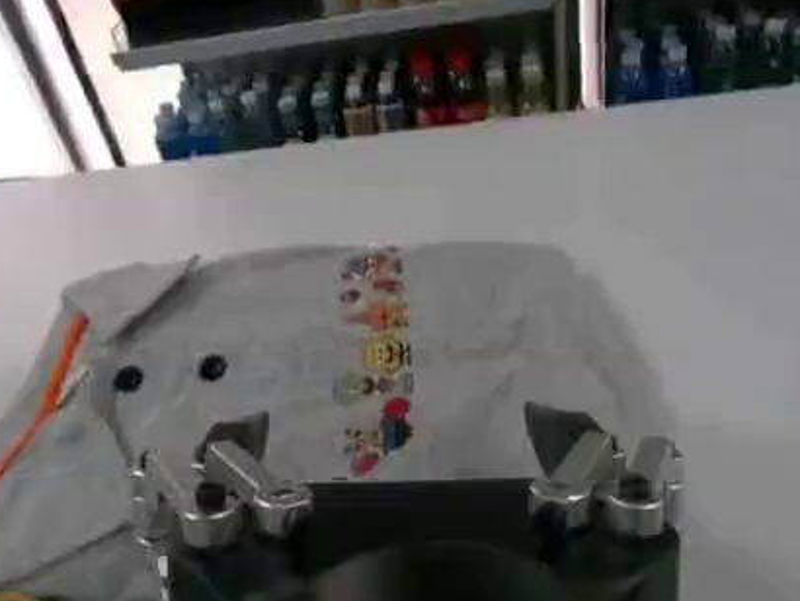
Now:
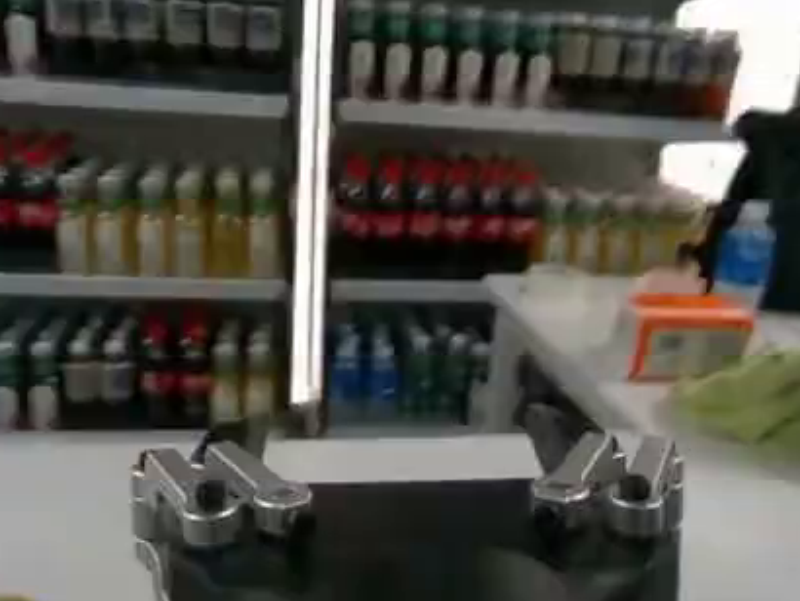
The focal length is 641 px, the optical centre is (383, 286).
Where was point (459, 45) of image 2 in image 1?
out of view
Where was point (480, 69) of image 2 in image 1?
out of view
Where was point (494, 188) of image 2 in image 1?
out of view
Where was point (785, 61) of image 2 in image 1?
out of view
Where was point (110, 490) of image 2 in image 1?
[433, 175]
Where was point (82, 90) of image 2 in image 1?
out of view
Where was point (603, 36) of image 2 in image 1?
out of view
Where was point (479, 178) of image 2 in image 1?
out of view
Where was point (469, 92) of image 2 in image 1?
out of view
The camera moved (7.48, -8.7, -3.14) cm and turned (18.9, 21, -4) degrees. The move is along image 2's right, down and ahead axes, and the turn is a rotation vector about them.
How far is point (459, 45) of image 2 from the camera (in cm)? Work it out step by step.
Same point in image 1: out of view, so can't triangulate
Estimated depth ≈ 104.8 cm
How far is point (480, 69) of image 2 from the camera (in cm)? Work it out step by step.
Same point in image 1: out of view, so can't triangulate
Estimated depth ≈ 106.9 cm
